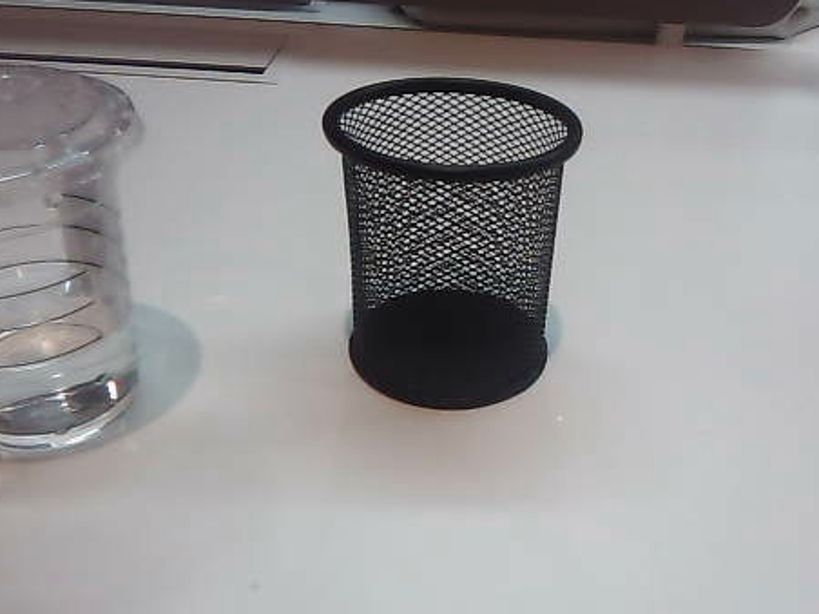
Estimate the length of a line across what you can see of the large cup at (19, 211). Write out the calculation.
Actual size ≈ 12.4 cm
Endpoints: (19, 66), (19, 448)
Apparent size = 448 - 66 = 382 px
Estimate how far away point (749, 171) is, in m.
0.51
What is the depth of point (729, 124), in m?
0.58
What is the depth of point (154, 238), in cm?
40.5
